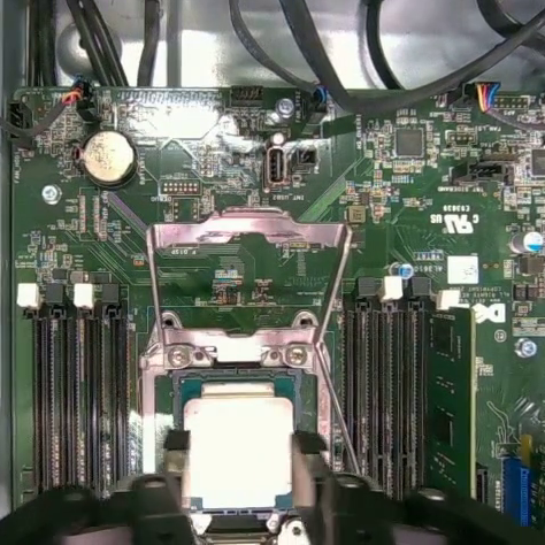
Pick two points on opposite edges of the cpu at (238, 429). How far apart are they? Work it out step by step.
Actual size ≈ 4.9 cm
Edge pixels: (238, 383), (238, 508)
Size in pixels = 508 - 383 = 125 px
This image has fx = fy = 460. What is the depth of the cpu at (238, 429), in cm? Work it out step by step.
Depth = focal length · actual size / size in pixels = 460 · 4.9 / 125 = 18.0 cm
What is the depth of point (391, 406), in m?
0.18
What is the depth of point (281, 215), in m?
0.19
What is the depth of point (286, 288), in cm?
18.7
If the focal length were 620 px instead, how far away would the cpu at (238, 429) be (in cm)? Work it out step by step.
Depth = focal length · actual size / size in pixels = 620 · 4.9 / 125 = 24.3 cm
